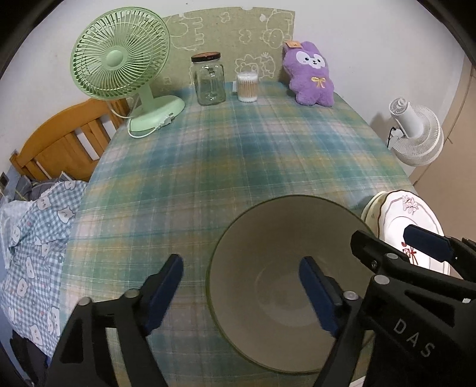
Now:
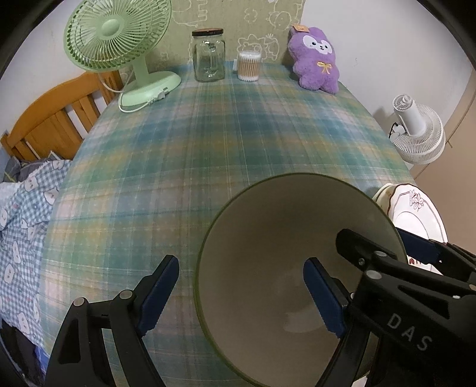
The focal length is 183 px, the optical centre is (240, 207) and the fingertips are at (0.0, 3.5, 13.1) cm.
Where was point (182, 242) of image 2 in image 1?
[195, 257]
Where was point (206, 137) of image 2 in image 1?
[212, 161]
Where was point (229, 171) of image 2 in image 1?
[234, 193]
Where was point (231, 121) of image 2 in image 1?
[234, 144]
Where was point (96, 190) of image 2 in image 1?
[113, 212]
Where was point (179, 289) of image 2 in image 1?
[192, 297]
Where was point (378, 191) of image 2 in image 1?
[371, 200]
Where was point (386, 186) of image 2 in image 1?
[379, 195]
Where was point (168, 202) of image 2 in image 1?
[181, 222]
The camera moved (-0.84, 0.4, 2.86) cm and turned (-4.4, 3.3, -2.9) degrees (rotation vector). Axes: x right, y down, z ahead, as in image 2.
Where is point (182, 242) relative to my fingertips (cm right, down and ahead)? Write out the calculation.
Match in image 1: (195, 257)
Lens distortion: small
Without the rotation = (195, 257) rotated by (4.4, -3.3, 2.9) degrees = (182, 240)
Disparity in y = 240 - 242 = -2 px, too small to triangulate
Depth ≈ 18.4 cm
Right of the camera ≈ -6.1 cm
Down from the camera ≈ 3.7 cm
Offset = (right, down, depth) - fingertips = (-6.1, 3.7, 18.4) - (0.0, 3.5, 13.1) = (-6.1, 0.2, 5.3) cm
Between the fingers? no
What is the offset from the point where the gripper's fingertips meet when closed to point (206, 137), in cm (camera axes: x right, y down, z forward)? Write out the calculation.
Match in image 1: (212, 161)
Lens distortion: small
Without the rotation = (212, 161) rotated by (4.4, -3.3, 2.9) degrees = (203, 143)
Disparity in y = 143 - 137 = 6 px, too small to triangulate
Depth ≈ 25.9 cm
Right of the camera ≈ -5.1 cm
Down from the camera ≈ -10.6 cm
Offset = (right, down, depth) - fingertips = (-5.1, -10.6, 25.9) - (0.0, 3.5, 13.1) = (-5.1, -14.1, 12.8) cm
Between the fingers? no
